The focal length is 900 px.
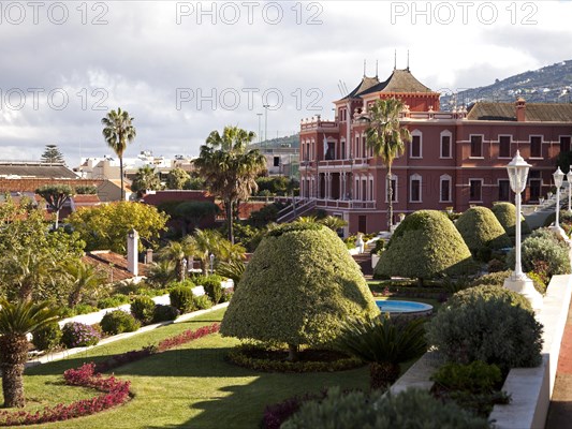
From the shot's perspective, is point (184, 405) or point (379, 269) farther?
point (379, 269)

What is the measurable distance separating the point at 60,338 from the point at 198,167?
116 feet

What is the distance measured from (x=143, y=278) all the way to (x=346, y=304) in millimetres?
20234

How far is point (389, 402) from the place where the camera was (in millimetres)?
7458

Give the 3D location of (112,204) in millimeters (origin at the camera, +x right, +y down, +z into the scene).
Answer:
(-11243, -659, 57909)

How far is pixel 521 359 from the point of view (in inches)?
448

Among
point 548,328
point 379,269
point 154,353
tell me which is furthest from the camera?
point 379,269

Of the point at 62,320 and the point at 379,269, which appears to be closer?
the point at 62,320

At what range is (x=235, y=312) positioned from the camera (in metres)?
18.8

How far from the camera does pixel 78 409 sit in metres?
15.5

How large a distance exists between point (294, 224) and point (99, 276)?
12.0m

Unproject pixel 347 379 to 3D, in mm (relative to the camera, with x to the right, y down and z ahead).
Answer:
(1197, 3225, 17554)

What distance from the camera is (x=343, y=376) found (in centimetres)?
1774

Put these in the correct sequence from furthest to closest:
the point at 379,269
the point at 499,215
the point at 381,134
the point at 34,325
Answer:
the point at 381,134 → the point at 499,215 → the point at 379,269 → the point at 34,325

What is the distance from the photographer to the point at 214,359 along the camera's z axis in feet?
65.5

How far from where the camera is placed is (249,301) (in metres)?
18.7

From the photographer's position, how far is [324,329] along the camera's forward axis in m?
17.9

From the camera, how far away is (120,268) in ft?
132

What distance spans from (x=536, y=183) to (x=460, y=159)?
639cm

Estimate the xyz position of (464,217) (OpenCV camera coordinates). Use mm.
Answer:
(8080, 122, 40700)

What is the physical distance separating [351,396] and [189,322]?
1995 cm

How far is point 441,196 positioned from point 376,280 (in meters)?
33.1

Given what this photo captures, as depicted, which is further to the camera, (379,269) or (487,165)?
(487,165)
